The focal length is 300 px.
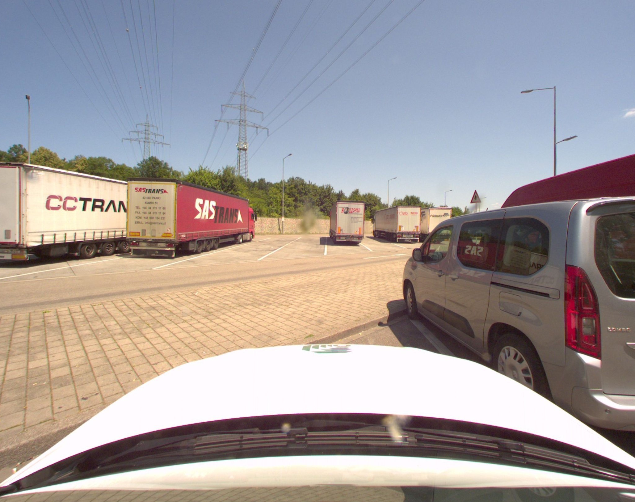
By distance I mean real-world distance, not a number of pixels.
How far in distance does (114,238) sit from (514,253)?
18.9 metres

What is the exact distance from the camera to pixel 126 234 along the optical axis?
1743 cm

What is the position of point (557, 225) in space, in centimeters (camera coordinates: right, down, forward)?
(177, -19, 217)

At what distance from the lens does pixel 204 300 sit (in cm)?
611

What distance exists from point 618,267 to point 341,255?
16.9 metres

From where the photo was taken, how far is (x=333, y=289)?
7.19 metres

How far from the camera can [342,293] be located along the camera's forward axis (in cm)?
680

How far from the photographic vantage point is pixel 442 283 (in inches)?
152

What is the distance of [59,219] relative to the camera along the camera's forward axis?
1303 centimetres

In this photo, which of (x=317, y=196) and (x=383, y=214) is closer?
(x=383, y=214)

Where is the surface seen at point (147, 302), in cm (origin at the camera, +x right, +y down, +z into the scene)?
(-326, 97, 590)

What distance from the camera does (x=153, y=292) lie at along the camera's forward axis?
738 centimetres

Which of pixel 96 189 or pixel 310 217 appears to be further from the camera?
pixel 310 217

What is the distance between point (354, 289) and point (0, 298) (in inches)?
322

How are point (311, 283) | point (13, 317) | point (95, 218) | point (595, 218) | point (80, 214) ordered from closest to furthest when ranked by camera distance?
point (595, 218), point (13, 317), point (311, 283), point (80, 214), point (95, 218)

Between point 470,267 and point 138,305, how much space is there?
18.3ft

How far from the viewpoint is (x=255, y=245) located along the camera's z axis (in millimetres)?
25758

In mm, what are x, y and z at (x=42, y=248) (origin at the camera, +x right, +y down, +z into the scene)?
(-11669, -129, 12925)

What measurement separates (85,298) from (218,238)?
48.1 feet

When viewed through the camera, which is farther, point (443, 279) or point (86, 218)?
point (86, 218)

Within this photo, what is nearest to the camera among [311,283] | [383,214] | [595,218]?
[595,218]

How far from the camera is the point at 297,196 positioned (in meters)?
55.2

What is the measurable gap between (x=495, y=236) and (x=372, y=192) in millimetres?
73457
